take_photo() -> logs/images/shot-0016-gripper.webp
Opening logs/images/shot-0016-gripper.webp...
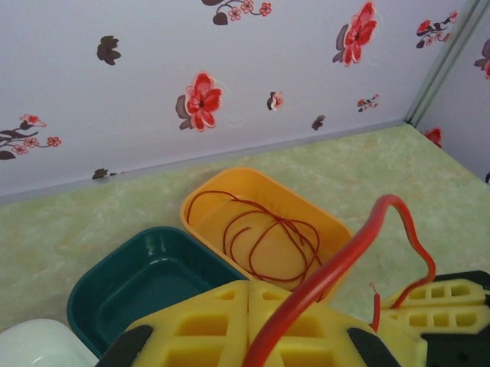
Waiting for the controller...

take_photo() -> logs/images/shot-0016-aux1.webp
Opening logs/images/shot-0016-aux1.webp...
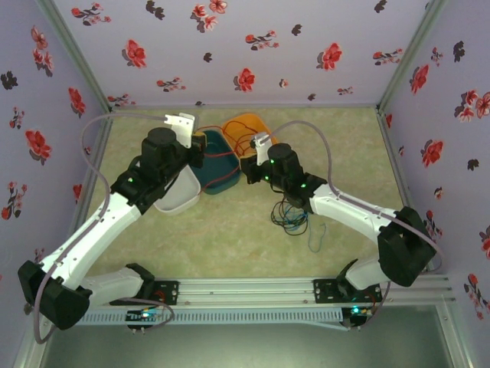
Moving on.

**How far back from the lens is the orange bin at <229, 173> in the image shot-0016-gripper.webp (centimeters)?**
50.2 cm

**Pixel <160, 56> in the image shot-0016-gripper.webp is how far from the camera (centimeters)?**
47.3 cm

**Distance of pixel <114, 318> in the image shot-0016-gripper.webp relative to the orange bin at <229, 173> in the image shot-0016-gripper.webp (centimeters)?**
26.6 cm

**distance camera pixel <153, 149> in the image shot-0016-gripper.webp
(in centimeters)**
58.3 cm

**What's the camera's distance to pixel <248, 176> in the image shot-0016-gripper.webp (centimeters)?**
51.4 cm

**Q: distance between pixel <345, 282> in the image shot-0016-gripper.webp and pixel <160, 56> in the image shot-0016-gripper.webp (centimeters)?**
45.0 cm

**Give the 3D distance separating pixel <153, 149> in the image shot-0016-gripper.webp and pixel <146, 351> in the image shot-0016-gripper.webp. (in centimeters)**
55.9 cm

